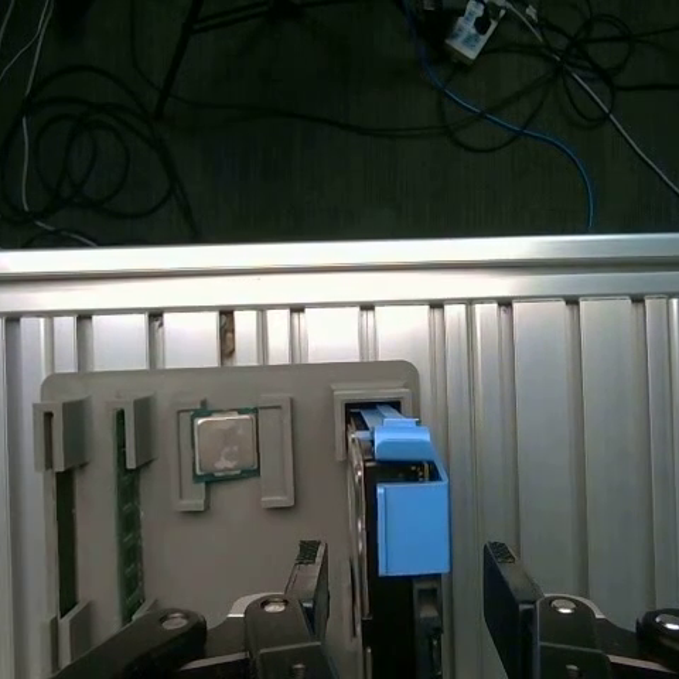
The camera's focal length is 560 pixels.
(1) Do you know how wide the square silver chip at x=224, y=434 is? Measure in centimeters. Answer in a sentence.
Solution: It's about 3.2 cm across.
